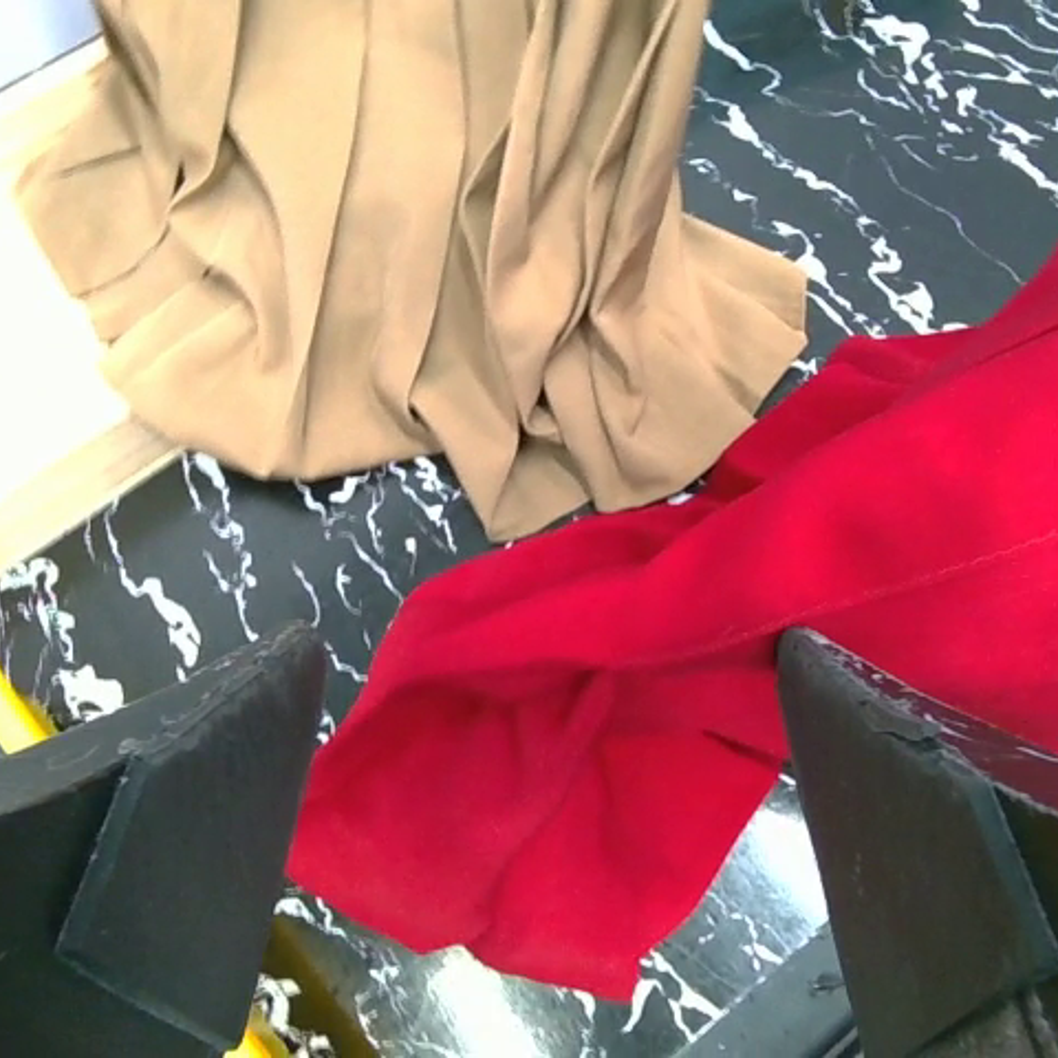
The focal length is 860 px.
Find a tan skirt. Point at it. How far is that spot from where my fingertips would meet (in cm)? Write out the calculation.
Where the fingertips would meet: at (554, 649), depth ≈ 14.9 cm
Tan skirt: at (358, 232), depth ≈ 41.2 cm
Ahead = object depth - fingertip depth = 41.2 - 14.9 = 26.3 cm
Right of the fingertips ≈ -9.8 cm
Down from the fingertips ≈ -16.6 cm
Straight-line distance = √(ahead² + right² + down²) = √(26.3² + (-9.8)² + (-16.6)²) = 32.6 cm
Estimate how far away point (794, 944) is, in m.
0.366
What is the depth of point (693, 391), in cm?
44.0
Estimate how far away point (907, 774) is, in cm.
9.5
